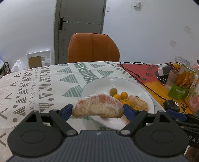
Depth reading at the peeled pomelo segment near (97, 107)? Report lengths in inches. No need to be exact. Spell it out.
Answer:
five inches
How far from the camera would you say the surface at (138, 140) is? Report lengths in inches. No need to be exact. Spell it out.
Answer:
two inches
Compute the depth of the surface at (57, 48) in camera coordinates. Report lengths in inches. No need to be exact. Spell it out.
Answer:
fifty-eight inches
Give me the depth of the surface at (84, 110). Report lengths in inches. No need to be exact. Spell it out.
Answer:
five inches
